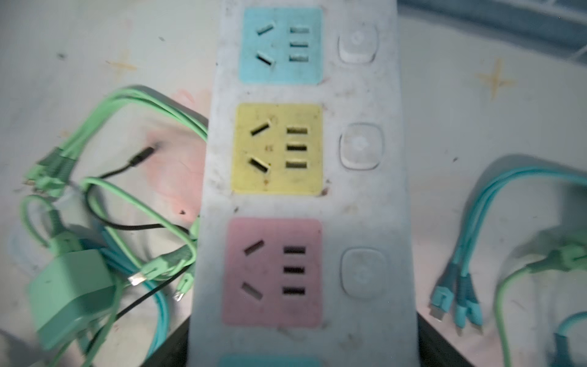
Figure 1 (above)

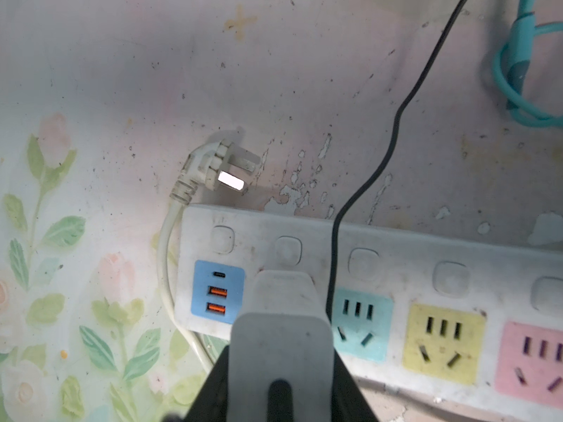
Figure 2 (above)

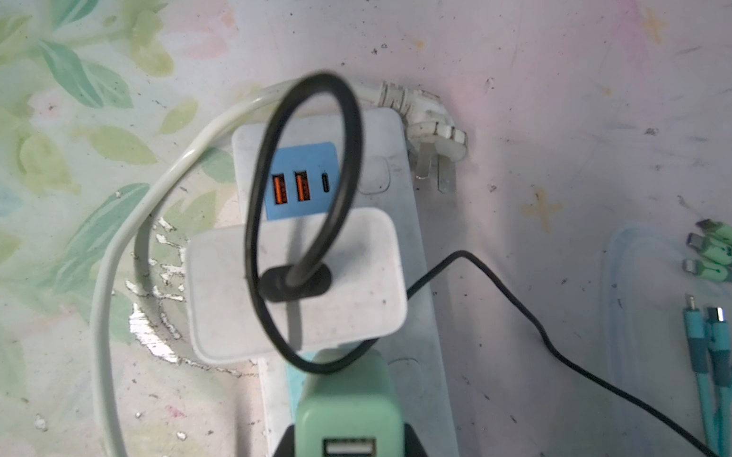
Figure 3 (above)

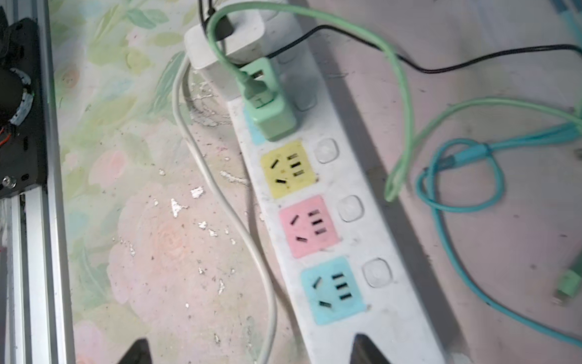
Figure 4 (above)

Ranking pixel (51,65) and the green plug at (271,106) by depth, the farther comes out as pixel (51,65).
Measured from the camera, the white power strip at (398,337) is 22.5 cm away.
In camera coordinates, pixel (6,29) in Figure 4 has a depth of 35.1 cm.
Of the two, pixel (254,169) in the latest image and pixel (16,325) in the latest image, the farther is pixel (16,325) in the latest image.
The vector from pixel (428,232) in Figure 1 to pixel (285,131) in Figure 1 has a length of 14.9 cm.
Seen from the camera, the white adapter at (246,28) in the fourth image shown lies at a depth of 21.6 cm.
